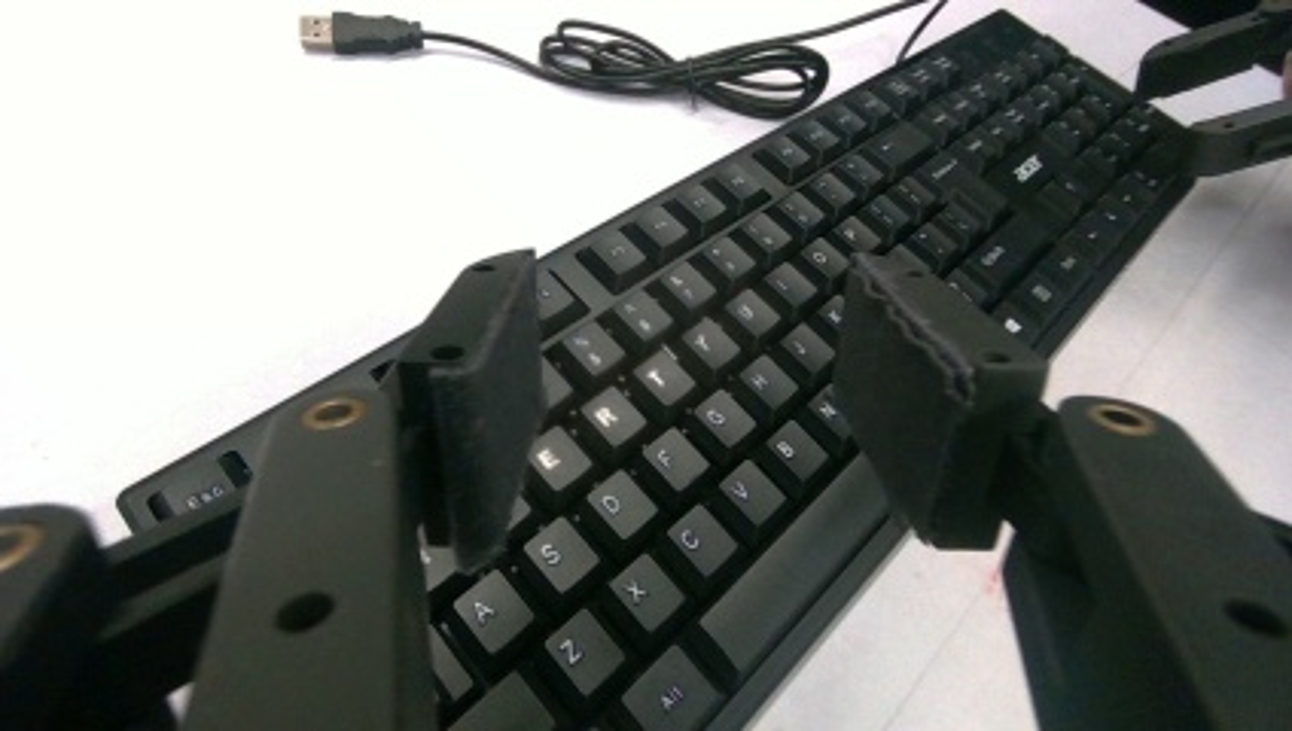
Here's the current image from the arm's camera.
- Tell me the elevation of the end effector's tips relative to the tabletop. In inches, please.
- ~3.3 inches.
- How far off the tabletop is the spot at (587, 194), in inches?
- ~0.0 inches.
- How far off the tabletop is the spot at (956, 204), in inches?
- ~0.8 inches.
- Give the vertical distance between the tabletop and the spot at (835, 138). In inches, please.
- ~0.9 inches.
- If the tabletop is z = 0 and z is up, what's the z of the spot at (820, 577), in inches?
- ~0.6 inches.
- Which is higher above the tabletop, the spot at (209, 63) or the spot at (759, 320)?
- The spot at (759, 320).
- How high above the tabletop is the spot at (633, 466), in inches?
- ~0.7 inches.
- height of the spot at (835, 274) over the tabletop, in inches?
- ~0.8 inches.
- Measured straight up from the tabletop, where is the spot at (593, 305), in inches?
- ~0.7 inches.
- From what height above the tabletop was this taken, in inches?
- ~6.7 inches.
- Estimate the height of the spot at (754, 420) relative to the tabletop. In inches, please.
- ~0.6 inches.
